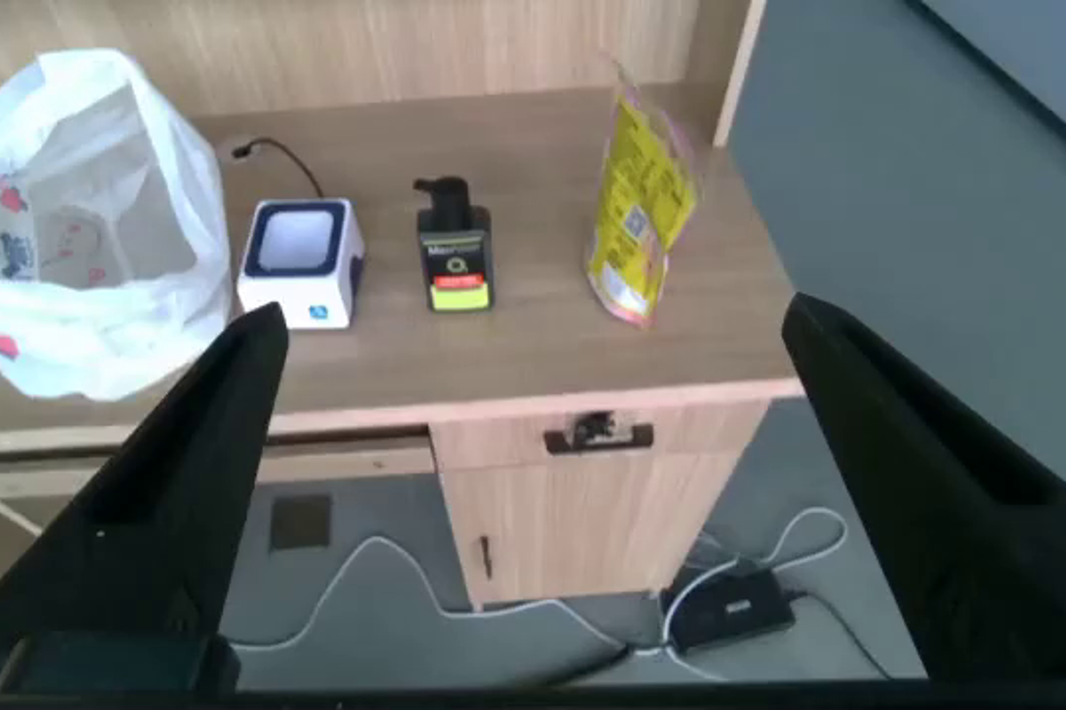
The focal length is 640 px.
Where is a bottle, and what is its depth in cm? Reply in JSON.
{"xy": [455, 225], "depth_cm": 51.0}
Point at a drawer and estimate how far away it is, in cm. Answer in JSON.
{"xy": [701, 426], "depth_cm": 59.8}
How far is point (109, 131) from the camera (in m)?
0.60
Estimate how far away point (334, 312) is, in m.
0.57
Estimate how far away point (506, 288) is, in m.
0.62
